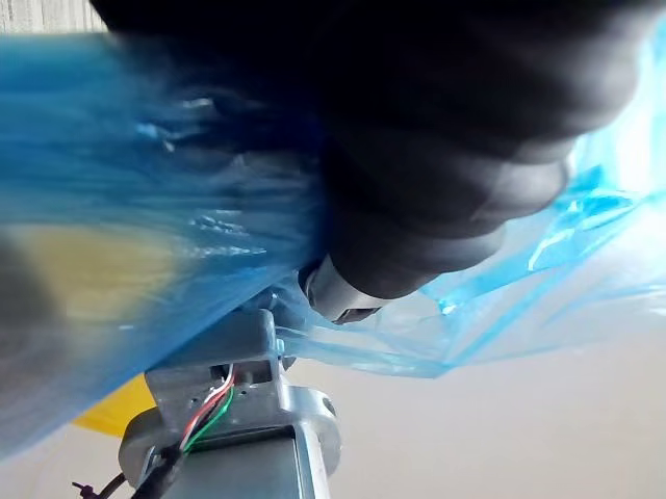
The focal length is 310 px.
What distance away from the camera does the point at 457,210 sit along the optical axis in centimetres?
6.8

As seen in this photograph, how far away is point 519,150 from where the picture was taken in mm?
60

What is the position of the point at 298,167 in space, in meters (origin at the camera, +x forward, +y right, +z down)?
(0.094, -0.013, -0.027)

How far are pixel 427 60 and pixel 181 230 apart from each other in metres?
0.084

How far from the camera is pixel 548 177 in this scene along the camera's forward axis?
0.210 ft

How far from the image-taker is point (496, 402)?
37.9cm

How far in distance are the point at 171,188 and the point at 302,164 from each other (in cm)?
4.0

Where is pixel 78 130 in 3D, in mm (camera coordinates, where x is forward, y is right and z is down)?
(86, -72, -35)

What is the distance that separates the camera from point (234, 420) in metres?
0.138

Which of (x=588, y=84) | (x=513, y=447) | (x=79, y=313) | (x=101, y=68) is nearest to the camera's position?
(x=588, y=84)

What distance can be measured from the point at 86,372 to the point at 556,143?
0.147 m

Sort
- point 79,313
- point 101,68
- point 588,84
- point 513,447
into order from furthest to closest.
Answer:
1. point 513,447
2. point 79,313
3. point 101,68
4. point 588,84

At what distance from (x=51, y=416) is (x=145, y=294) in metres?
0.079

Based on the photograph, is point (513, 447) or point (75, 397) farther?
point (513, 447)

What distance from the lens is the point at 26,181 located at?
0.291ft

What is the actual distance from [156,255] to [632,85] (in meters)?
0.122

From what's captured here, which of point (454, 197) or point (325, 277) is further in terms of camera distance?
point (325, 277)

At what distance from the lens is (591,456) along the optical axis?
0.404m

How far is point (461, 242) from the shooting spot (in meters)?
0.078

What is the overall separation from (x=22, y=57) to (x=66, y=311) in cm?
7.2

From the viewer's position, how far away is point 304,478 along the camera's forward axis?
0.124 metres

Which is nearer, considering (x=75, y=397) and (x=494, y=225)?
(x=494, y=225)

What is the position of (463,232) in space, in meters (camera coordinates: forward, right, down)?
(0.075, 0.030, -0.006)
